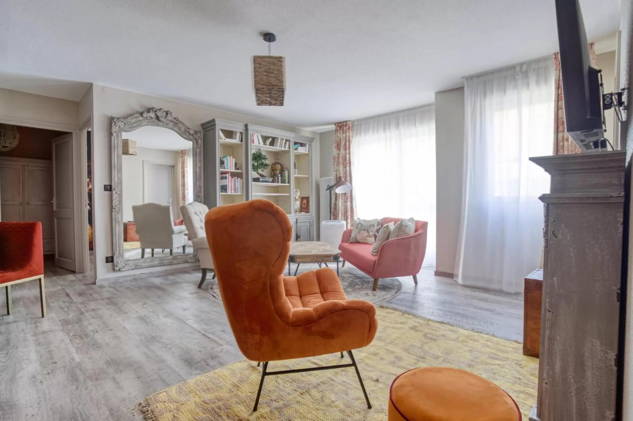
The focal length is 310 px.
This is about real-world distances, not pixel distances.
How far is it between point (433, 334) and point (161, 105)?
4.52m

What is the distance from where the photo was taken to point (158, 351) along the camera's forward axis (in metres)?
2.12

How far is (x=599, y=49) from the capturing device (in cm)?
303

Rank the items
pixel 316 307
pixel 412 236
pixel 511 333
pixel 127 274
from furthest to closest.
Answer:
1. pixel 127 274
2. pixel 412 236
3. pixel 511 333
4. pixel 316 307

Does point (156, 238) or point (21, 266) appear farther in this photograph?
point (156, 238)

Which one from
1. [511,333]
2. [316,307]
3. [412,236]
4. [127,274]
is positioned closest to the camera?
[316,307]

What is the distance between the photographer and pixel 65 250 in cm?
486

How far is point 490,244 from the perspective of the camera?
364 cm

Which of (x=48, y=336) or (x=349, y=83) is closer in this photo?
(x=48, y=336)

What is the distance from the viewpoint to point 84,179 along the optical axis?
4531 millimetres

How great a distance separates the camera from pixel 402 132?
5.07 m

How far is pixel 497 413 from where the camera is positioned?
2.80 feet

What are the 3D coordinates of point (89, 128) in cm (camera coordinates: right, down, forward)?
(-309, -112, 421)

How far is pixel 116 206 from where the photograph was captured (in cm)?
405

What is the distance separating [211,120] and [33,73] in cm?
202

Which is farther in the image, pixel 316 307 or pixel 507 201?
pixel 507 201

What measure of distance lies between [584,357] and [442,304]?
2130mm

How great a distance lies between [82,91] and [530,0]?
5022mm

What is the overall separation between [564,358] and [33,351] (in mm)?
3012

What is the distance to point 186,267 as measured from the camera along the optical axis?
4.83m

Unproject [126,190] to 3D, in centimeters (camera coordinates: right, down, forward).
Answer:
(-257, -27, 419)

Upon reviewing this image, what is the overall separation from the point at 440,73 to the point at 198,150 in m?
3.60

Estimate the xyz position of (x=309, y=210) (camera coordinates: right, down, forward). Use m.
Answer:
(-0.15, 0.01, 6.30)
